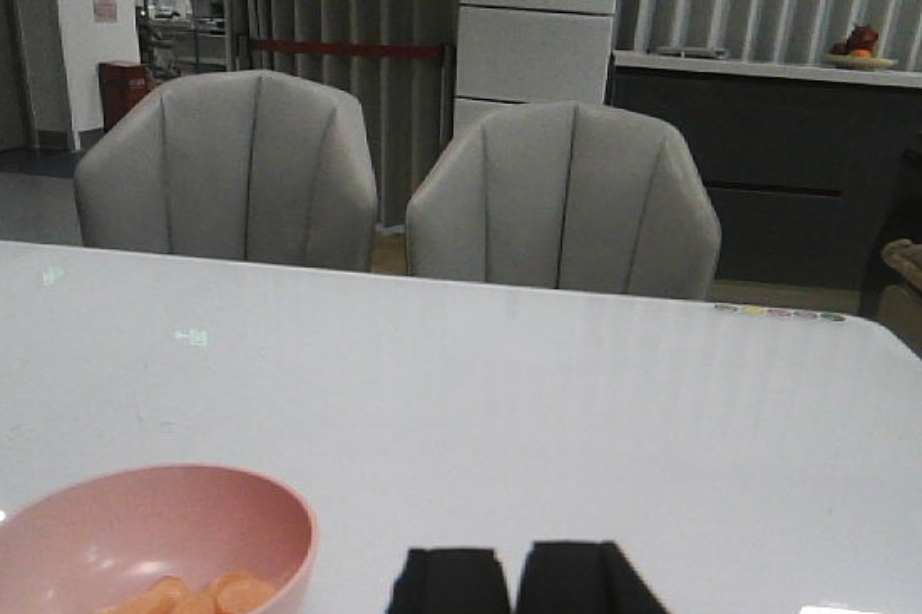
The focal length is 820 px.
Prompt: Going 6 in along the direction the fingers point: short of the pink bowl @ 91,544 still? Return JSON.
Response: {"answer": true}

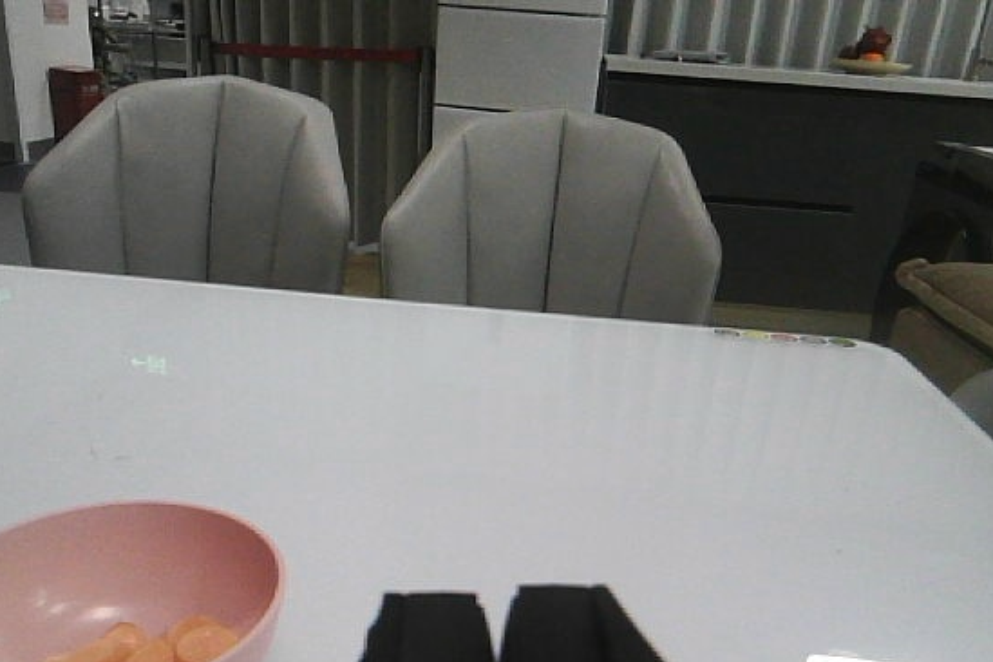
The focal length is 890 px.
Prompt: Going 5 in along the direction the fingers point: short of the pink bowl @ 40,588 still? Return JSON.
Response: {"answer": true}

